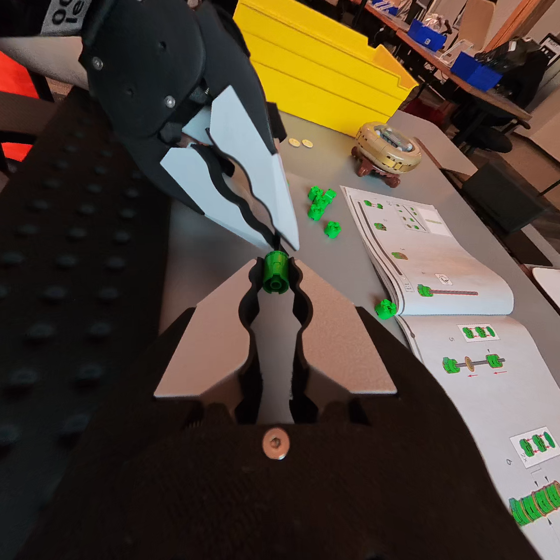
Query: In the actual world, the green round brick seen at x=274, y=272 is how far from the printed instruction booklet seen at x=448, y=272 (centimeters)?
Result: 24 cm
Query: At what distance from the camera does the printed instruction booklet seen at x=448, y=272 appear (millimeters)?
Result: 270 mm
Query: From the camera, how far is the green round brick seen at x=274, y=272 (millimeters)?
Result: 131 mm
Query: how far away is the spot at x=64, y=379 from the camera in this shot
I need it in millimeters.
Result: 108 mm
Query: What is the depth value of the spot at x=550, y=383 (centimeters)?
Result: 24 cm
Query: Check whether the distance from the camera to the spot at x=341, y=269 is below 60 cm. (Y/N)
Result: Y
